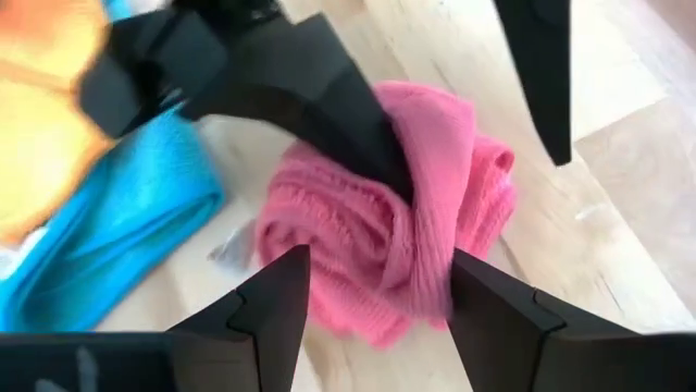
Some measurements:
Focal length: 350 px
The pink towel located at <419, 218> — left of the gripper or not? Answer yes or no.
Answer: No.
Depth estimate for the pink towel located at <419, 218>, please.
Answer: 102 millimeters.
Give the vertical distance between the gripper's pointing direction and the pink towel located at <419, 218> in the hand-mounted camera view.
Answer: 14 millimeters up.
